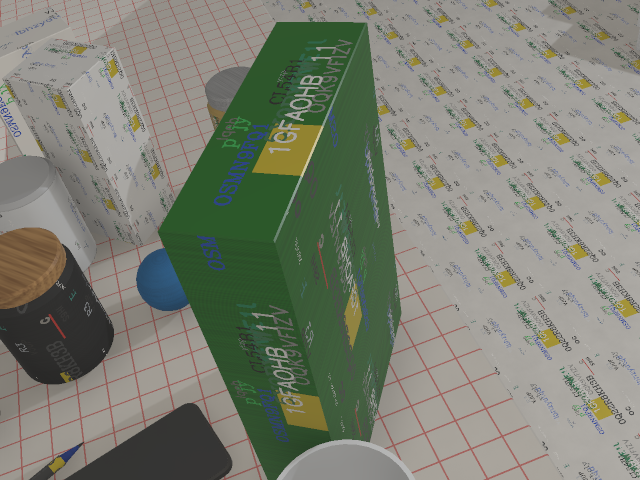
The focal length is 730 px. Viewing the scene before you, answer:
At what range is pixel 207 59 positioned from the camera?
0.963 meters

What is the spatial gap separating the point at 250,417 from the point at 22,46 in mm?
446

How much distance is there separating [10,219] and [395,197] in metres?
1.387

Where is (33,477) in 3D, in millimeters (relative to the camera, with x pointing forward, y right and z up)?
(561, -219, -182)

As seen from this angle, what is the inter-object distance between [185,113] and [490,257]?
105.5cm

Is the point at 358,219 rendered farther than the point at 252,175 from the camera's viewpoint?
Yes

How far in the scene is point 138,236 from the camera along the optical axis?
726 mm

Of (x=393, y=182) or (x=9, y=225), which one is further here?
(x=393, y=182)

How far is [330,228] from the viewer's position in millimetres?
396

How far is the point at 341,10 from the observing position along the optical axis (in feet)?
8.752

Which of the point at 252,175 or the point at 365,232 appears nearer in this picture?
the point at 252,175

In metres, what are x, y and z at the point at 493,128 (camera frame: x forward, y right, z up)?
(2.079, 0.491, 0.316)

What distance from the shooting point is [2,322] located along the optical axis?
1.847 feet

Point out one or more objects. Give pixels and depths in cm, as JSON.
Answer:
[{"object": "can", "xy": [43, 205], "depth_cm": 65.0}, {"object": "ball", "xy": [160, 282], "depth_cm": 62.9}]

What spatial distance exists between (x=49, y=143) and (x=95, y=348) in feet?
0.642

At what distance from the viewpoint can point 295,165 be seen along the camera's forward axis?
13.74 inches

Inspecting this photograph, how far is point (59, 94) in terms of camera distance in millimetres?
609

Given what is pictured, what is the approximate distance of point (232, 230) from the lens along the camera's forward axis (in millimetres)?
324
